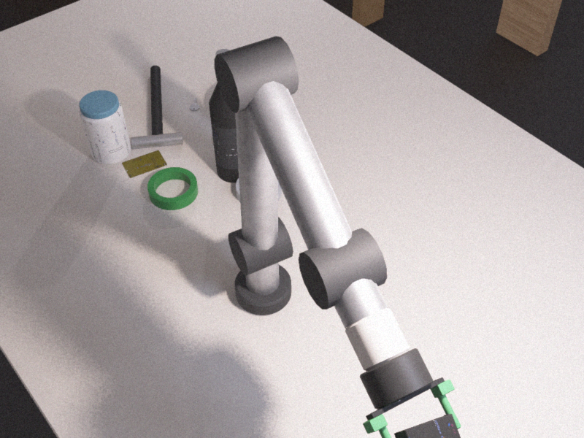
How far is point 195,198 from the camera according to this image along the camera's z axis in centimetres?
153.7

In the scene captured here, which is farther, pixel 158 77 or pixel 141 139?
pixel 158 77

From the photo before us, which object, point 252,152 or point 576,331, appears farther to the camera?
point 576,331

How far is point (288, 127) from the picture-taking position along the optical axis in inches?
37.14

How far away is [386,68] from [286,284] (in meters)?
0.73

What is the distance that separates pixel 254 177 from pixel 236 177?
47.0cm

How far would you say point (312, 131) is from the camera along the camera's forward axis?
1.68 m

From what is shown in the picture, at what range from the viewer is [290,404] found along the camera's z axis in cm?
122.5

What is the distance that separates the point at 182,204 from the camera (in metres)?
1.51

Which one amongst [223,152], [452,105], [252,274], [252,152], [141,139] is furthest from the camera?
[452,105]

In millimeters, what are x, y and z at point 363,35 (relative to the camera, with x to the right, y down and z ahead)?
(186, -475, 1922)

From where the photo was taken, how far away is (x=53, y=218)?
1507 millimetres

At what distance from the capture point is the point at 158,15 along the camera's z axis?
6.537 feet

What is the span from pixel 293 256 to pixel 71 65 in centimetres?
82.7

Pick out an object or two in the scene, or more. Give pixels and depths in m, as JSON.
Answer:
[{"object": "card", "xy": [144, 163], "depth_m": 1.609}]

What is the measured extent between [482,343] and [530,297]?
0.14m

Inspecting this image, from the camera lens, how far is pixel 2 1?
347.9 centimetres

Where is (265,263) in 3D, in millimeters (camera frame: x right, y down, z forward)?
(-45, 74, 1246)
